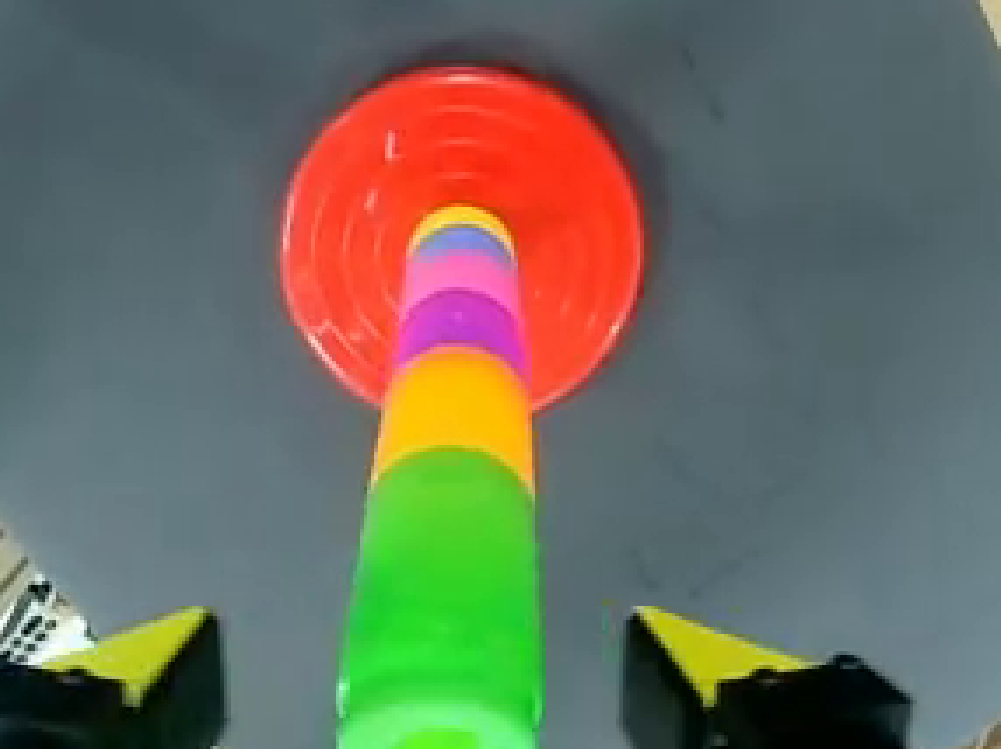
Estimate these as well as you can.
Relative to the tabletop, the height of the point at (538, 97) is 0.7 in.
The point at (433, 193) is 0.9 in above the tabletop.
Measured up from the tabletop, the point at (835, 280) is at 0.0 in.
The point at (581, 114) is 0.6 in above the tabletop.
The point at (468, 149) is 0.8 in above the tabletop.
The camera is 14.0 in above the tabletop.
